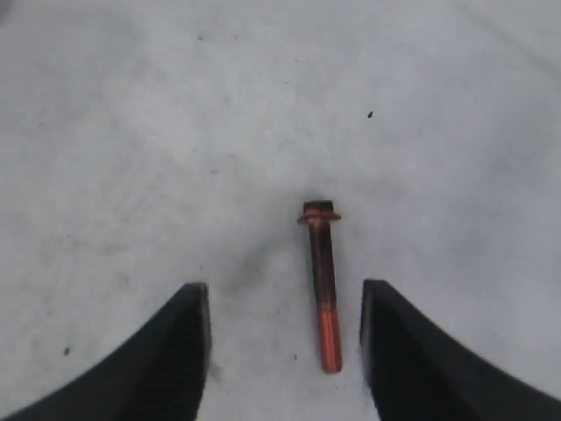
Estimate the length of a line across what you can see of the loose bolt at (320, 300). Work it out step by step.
Real size ≈ 7.5 cm
Edges: (319, 201), (321, 365)
Size in pixels = √((321 - 319)² + (365 - 201)²) = 164 px
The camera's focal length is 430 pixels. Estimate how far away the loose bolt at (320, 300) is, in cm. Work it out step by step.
Depth = focal length · real size / size in pixels = 430 · 7.5 / 164 = 19.7 cm
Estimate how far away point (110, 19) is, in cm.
21.2
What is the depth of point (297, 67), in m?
0.226
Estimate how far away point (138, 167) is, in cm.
20.2
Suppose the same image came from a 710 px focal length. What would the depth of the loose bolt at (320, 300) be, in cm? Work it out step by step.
Depth = focal length · real size / size in pixels = 710 · 7.5 / 164 = 32.5 cm
